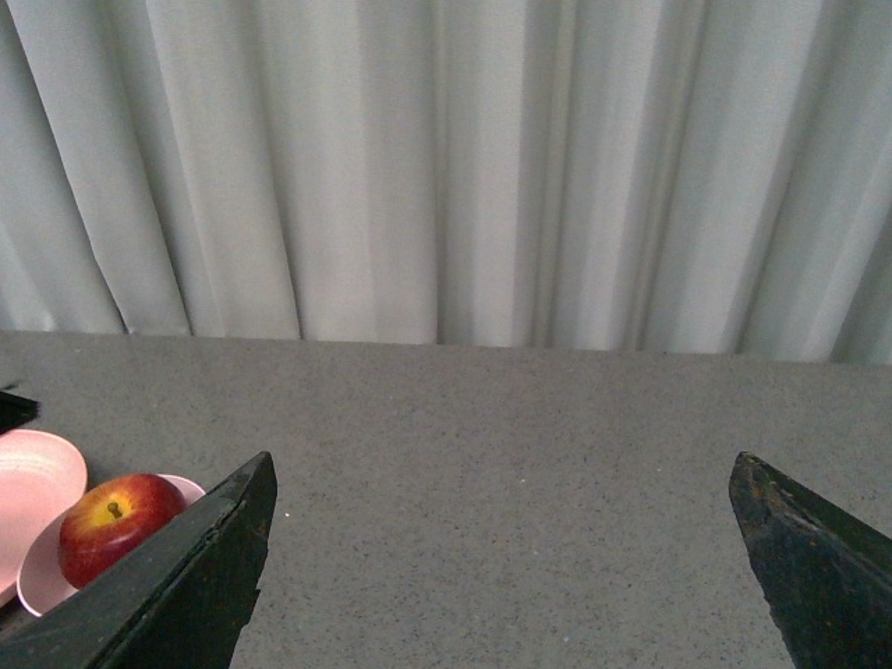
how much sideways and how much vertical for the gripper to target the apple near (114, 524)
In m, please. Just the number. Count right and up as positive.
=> -0.219, -0.206
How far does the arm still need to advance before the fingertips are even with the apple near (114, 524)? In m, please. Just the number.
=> 0.167
